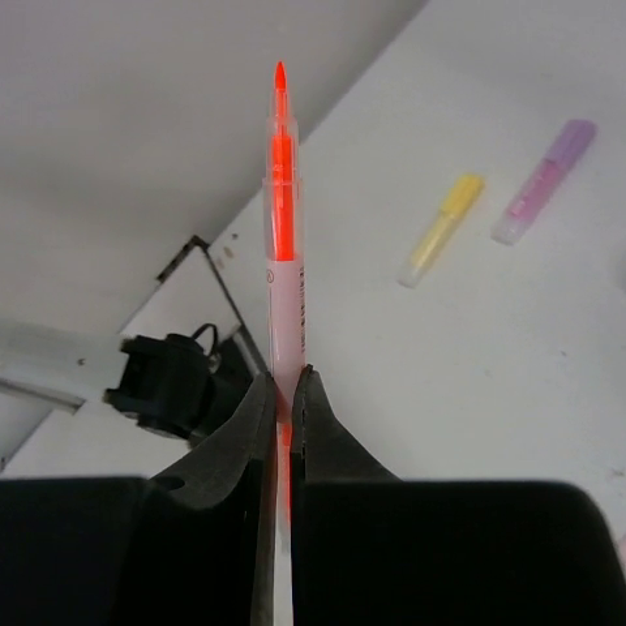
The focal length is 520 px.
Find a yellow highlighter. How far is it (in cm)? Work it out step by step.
Location: (468, 188)
Edge pixels: (404, 284), (477, 174)
Apparent size = √((477 − 404)² + (284 − 174)²) = 132 px
Real size ≈ 12.0 cm
Distance from the camera = focal length × real size / apparent size = 520 × 12.0 / 132 = 47.3 cm
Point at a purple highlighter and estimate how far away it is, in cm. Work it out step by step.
Location: (578, 133)
Edge pixels: (502, 242), (587, 120)
Apparent size = √((587 − 502)² + (242 − 120)²) = 149 px
Real size ≈ 12.0 cm
Distance from the camera = focal length × real size / apparent size = 520 × 12.0 / 149 = 41.9 cm
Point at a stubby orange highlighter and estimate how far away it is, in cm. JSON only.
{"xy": [283, 215], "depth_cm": 12.5}
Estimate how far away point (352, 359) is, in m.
0.49
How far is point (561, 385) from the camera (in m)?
0.36
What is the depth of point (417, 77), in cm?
59.5
